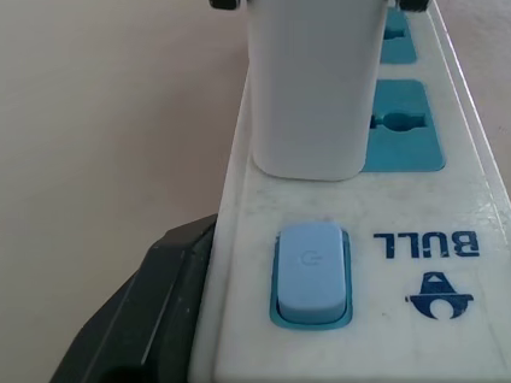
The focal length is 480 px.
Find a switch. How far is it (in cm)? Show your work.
Position in the image: (310, 274)
Edge pixels: (272, 274), (348, 274)
Size in the image = 348 - 272 = 76 px
Physical size ≈ 1.3 cm
Depth = focal length · physical size / size in the image = 480 · 1.3 / 76 = 8.2 cm
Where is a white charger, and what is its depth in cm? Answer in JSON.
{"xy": [318, 36], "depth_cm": 7.9}
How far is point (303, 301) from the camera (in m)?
0.075
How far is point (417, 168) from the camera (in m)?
0.101
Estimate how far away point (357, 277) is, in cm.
8.2
